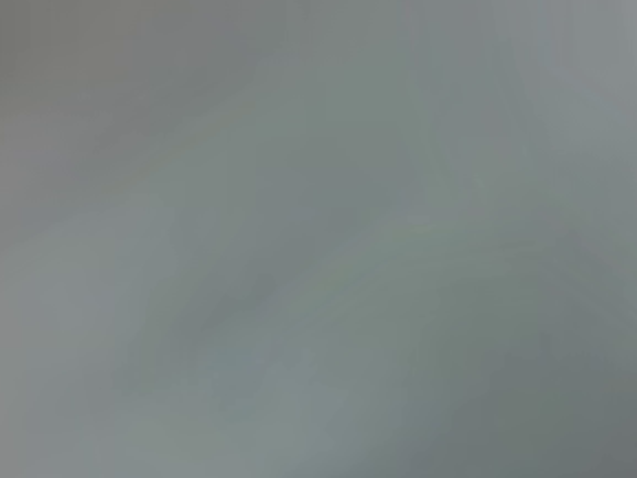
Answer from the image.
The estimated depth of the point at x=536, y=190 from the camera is one hundred ninety-two millimetres.
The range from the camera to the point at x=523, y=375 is one hundred eighty-nine millimetres.
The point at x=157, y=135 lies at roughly one hundred ninety-nine millimetres from the camera.
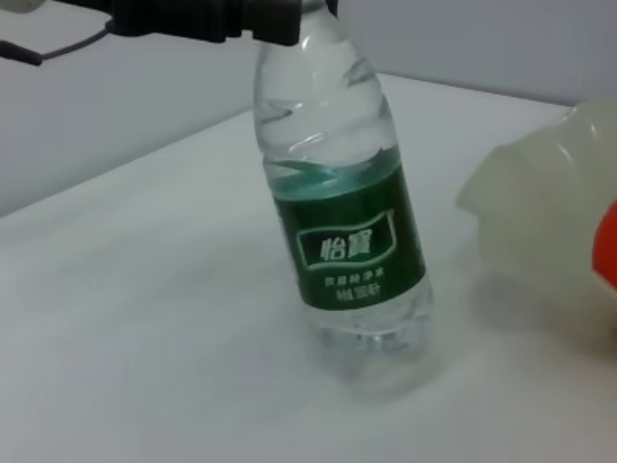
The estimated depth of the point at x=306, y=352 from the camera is four hundred ninety-three millimetres.
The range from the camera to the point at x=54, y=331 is six hundred one millimetres.
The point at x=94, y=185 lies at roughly eight hundred fifty-six millimetres from the camera.
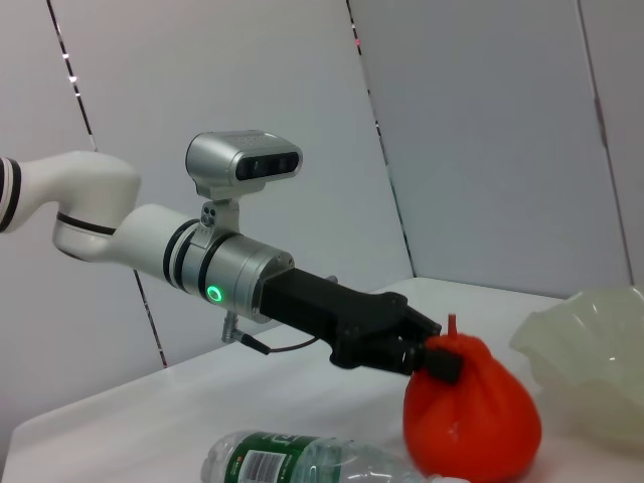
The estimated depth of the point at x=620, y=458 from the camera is three hundred seventy-eight millimetres.
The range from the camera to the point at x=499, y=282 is seven hundred eighty-one millimetres.
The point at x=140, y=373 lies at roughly eight hundred twenty-one millimetres from the camera.
